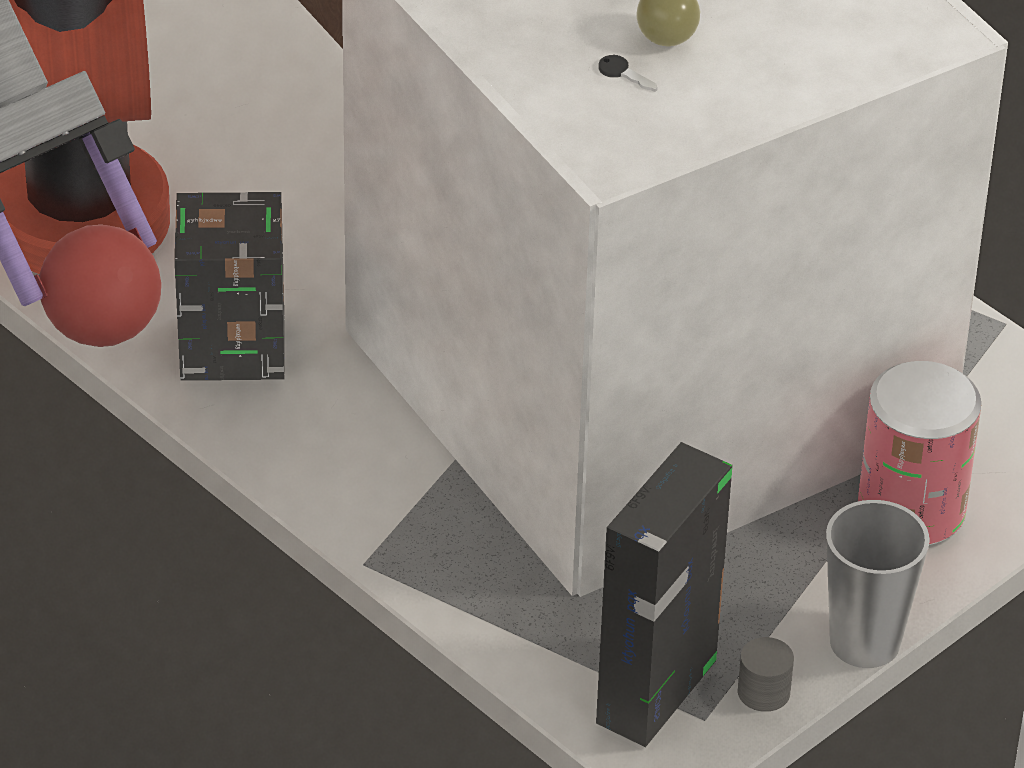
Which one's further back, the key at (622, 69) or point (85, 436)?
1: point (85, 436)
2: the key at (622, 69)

1: point (85, 436)

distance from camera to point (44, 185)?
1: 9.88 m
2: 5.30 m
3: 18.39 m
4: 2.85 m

4: 2.85 m

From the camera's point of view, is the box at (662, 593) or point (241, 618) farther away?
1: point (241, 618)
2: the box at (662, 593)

1: point (241, 618)

